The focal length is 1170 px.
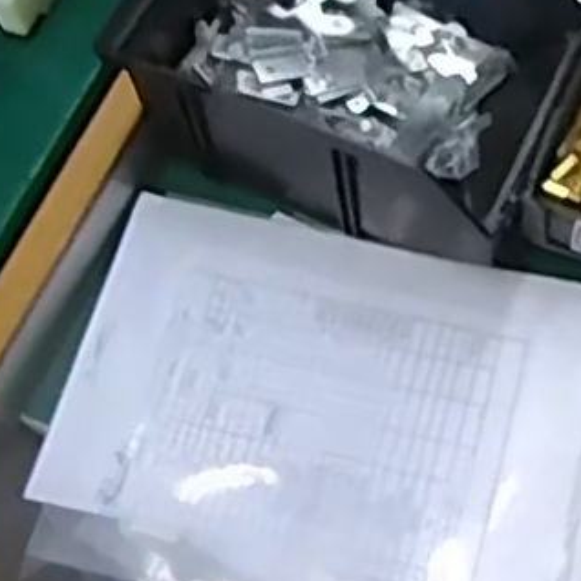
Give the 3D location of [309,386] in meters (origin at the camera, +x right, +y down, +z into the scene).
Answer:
(0.008, 0.040, 0.480)

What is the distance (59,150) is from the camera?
498 mm

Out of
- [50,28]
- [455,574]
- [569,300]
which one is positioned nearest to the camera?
[455,574]

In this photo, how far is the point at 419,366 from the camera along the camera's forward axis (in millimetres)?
475

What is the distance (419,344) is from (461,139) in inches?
3.60

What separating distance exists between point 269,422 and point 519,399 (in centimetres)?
10.2

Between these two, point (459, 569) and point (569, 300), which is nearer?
point (459, 569)

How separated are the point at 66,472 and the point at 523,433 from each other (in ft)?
0.600

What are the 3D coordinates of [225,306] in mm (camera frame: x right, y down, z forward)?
(-27, 7, 498)

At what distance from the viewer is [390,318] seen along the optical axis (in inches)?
19.12

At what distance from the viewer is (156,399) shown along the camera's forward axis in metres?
0.481

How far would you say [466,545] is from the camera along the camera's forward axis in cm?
44.0

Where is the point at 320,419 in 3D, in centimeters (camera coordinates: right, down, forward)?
(1.2, 5.2, 47.3)

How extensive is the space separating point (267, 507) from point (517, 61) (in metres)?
0.214

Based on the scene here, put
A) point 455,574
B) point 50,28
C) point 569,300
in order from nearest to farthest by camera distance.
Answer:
point 455,574 < point 569,300 < point 50,28

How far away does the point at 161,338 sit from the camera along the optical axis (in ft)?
1.616

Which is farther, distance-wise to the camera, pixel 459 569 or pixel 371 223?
pixel 371 223

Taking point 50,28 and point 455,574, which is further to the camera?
point 50,28

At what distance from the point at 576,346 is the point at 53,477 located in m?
0.217

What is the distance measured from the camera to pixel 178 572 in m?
0.449

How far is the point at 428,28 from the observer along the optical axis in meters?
0.512

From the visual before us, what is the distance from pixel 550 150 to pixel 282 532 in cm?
18.3

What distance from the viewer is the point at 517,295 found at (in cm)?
48.5
